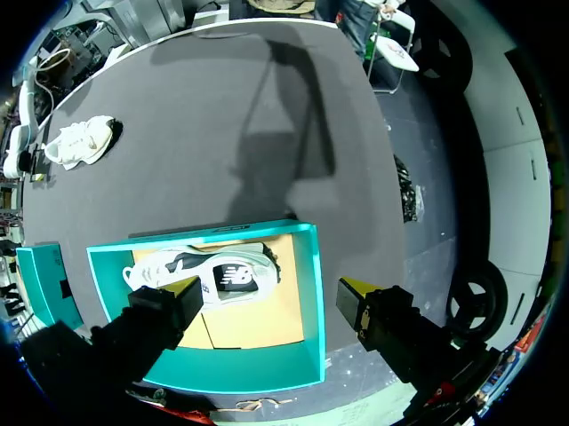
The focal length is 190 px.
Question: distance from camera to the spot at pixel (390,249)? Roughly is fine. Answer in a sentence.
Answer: The spot at pixel (390,249) appears at a camera distance of 39 centimeters.

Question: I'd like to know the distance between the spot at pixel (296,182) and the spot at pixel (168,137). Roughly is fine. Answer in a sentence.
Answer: The segment joining the spot at pixel (296,182) and the spot at pixel (168,137) has a length of 29 centimeters.

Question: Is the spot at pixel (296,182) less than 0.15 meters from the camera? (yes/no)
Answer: no

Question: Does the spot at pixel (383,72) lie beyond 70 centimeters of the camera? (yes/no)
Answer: yes

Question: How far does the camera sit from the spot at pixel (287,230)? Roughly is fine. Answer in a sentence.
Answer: The distance from the camera to the spot at pixel (287,230) is 22 centimeters.

